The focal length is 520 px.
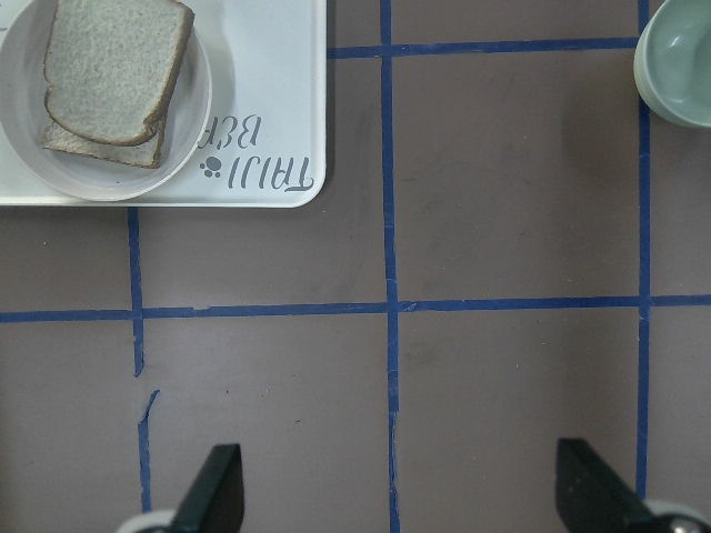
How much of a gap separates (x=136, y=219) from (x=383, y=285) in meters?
0.24

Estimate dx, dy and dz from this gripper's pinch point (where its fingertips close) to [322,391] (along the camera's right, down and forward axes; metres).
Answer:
(-0.046, 0.063, 0.339)

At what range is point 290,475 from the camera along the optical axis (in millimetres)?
505

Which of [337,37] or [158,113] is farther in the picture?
[337,37]

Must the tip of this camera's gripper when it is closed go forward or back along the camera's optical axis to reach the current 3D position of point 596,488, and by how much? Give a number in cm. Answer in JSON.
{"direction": "back", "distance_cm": 4.0}

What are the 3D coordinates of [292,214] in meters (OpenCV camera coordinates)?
(-0.062, -0.049, 0.490)

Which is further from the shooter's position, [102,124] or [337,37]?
[337,37]

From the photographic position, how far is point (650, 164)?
0.48 metres

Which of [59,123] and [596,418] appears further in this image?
[596,418]

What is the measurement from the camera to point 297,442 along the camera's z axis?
503 millimetres

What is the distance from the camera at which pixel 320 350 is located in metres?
0.50

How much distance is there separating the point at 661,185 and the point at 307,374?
0.38m

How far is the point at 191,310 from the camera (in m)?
0.50

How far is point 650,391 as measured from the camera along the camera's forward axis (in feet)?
1.62

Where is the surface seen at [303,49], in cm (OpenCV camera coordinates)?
(-5.0, -20.1, 47.9)

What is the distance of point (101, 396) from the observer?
500 mm

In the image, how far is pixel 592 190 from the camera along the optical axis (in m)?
0.48

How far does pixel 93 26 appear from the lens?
43.5 centimetres

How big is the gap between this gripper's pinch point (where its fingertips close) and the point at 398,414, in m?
0.35

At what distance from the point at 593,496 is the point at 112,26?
1.588 feet

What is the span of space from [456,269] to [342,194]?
128mm

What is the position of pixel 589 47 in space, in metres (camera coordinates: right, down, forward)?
(0.213, -0.202, 0.474)

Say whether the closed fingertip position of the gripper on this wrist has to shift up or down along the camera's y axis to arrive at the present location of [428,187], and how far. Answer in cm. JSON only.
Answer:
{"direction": "up", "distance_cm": 13.2}

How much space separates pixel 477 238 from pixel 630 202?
0.15m

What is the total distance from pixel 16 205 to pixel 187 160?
0.18 metres
